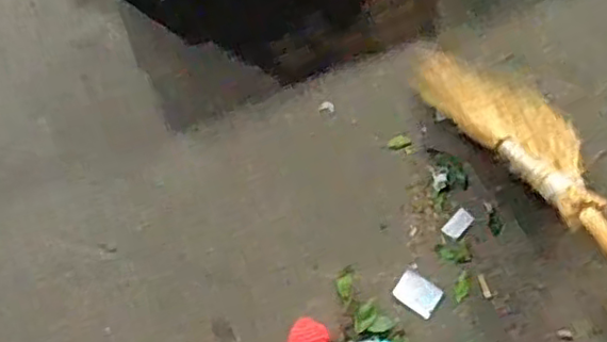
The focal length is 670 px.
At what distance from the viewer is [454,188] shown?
1.408 metres

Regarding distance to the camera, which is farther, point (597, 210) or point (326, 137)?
point (326, 137)

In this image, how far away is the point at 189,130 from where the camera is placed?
1431 mm

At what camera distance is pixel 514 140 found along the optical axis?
1.228 meters

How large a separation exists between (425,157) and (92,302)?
29.66 inches

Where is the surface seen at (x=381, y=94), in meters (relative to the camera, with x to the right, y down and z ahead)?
(0.172, -0.169, 1.455)

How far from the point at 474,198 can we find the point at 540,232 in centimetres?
14.6

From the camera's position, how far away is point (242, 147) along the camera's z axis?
1.420 meters

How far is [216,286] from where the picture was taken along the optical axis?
1.373 m

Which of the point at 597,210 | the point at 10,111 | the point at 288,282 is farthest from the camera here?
the point at 10,111

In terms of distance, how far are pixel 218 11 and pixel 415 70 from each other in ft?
1.586

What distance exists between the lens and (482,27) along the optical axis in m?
1.558

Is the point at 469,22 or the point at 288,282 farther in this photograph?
the point at 469,22

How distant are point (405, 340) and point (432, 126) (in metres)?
0.451

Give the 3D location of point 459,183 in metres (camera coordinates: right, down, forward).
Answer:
(0.329, 0.026, 1.408)

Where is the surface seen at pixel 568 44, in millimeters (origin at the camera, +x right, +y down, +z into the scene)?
(604, -289, 1506)

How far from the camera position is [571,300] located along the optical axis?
1316mm

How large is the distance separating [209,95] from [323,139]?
26.7 centimetres

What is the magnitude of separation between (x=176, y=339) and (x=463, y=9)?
99.6 cm

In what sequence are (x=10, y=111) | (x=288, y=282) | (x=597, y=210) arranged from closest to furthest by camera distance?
(x=597, y=210)
(x=288, y=282)
(x=10, y=111)

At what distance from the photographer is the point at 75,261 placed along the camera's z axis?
4.543 ft

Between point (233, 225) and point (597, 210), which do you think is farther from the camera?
point (233, 225)

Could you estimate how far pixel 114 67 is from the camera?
1507 mm
